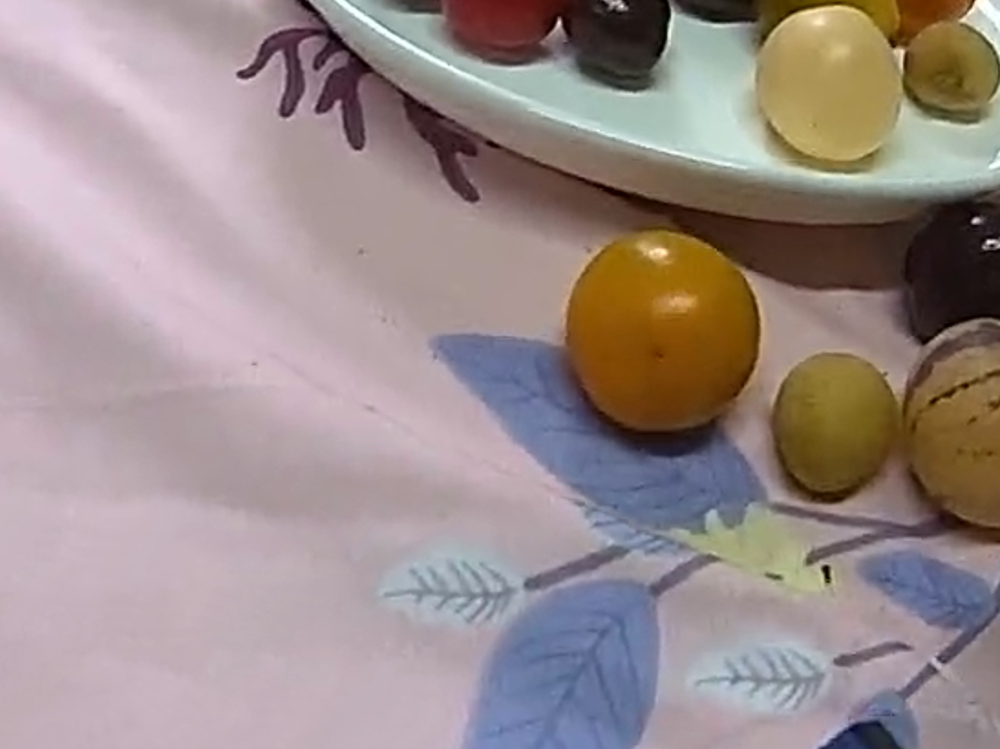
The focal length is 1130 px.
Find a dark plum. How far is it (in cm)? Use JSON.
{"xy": [971, 271], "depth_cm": 22.2}
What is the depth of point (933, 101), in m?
0.281
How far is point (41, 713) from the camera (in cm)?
18.0
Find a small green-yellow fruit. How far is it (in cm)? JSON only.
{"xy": [834, 421], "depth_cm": 20.3}
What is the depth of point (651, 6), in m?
0.273
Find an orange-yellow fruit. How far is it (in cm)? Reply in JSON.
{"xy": [660, 329], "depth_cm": 20.3}
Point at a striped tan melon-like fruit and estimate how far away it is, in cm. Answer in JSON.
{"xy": [980, 426], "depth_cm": 18.7}
